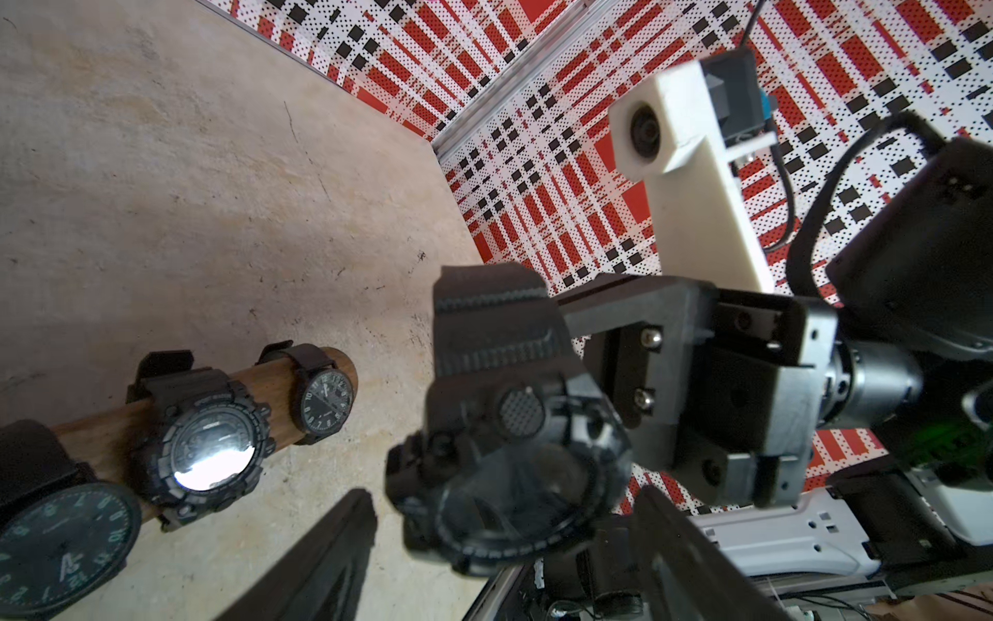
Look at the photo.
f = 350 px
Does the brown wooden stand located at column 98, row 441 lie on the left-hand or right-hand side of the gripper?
left

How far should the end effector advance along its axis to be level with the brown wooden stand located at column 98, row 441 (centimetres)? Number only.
4.1

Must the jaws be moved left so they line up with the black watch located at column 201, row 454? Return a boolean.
True

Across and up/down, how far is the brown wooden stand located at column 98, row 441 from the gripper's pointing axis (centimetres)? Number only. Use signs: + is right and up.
-16.4, -2.1

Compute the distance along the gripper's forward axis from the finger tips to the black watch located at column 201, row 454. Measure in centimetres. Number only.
5.0

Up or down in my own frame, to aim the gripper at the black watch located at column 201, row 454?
down

